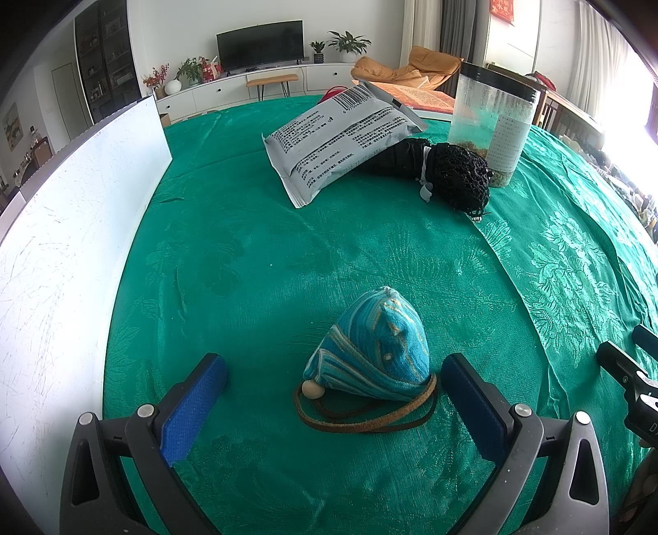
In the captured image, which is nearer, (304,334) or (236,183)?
(304,334)

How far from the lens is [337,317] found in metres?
0.128

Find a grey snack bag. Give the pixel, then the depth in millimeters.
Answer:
[341, 136], 174 millimeters

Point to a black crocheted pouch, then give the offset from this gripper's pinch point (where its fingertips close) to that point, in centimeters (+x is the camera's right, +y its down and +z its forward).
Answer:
(452,173), offset (8.8, -11.5, 2.8)

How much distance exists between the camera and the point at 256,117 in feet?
1.060

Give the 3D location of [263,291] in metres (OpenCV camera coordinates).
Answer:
(-0.038, 0.005, 0.137)

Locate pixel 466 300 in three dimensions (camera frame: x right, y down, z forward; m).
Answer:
(0.078, 0.010, 0.132)

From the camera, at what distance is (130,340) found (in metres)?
0.116

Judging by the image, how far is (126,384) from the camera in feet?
0.329

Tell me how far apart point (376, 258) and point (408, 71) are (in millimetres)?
1869

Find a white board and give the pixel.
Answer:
[62, 255]

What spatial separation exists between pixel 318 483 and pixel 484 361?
9.9cm

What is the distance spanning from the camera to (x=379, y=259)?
150mm

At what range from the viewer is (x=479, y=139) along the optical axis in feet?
0.589

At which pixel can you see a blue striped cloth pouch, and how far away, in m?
(372, 350), 0.081 m

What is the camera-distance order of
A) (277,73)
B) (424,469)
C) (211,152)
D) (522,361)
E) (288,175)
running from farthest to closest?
(277,73) → (211,152) → (288,175) → (522,361) → (424,469)

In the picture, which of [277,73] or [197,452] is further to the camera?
[277,73]

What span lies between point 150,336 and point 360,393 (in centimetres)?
12.1

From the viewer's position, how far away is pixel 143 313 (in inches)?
5.02

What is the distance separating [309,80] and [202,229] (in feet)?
8.585

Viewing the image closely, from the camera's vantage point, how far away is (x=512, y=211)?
0.186m
